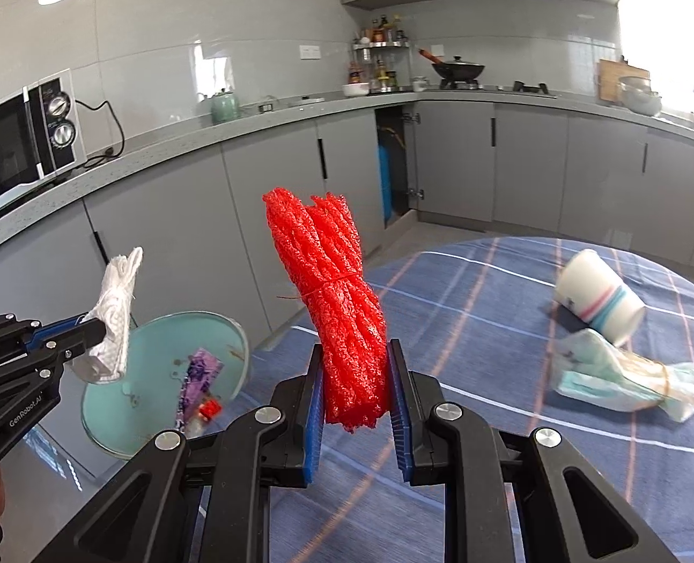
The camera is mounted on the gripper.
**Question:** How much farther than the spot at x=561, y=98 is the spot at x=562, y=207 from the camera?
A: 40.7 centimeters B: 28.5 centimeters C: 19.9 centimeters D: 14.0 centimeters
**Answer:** B

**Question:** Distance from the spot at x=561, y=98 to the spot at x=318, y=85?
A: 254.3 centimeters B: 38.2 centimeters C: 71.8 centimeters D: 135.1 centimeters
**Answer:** D

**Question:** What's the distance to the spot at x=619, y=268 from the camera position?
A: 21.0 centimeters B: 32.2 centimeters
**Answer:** B

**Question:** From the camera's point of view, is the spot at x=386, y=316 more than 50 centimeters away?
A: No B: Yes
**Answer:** A

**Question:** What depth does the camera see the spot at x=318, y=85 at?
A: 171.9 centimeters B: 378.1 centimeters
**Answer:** A

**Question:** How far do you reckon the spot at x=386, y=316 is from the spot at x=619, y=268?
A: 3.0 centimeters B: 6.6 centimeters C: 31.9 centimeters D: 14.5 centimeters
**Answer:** C

